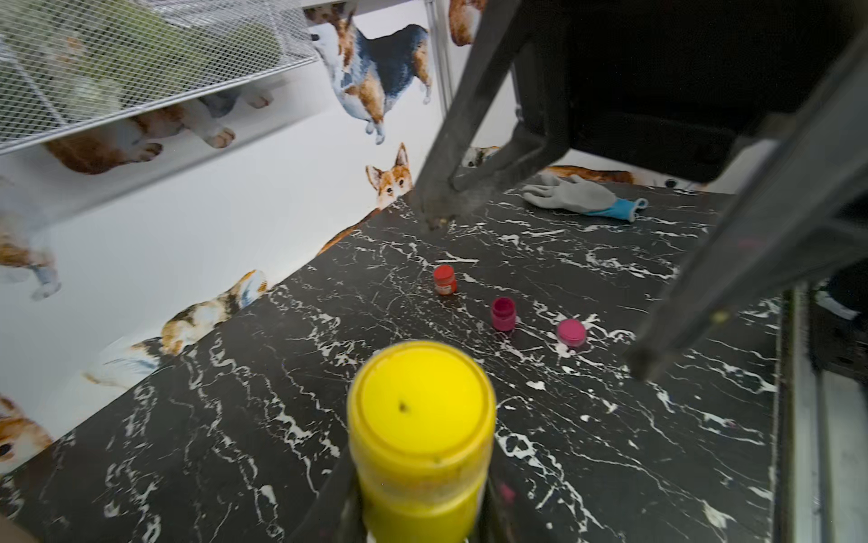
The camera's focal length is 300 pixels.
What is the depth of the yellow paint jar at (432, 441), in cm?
5.9
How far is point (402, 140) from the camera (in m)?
0.824
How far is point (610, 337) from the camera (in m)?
0.375
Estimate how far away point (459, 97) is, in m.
0.076
